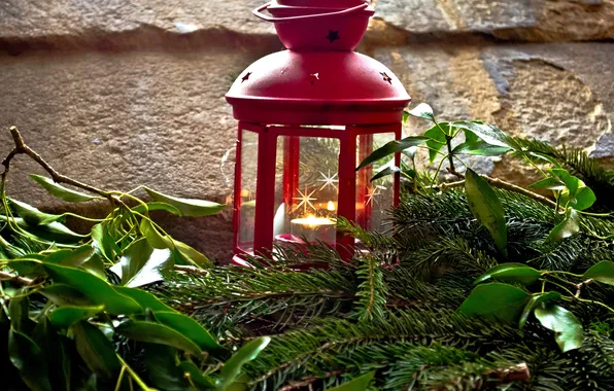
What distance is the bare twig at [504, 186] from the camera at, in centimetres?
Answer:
That's 90.2 centimeters.
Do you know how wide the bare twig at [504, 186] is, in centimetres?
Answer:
0.6 centimeters wide.
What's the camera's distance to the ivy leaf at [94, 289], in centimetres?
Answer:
64.0 centimeters, roughly.
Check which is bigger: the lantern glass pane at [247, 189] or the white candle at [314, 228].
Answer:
The lantern glass pane, by longest dimension.
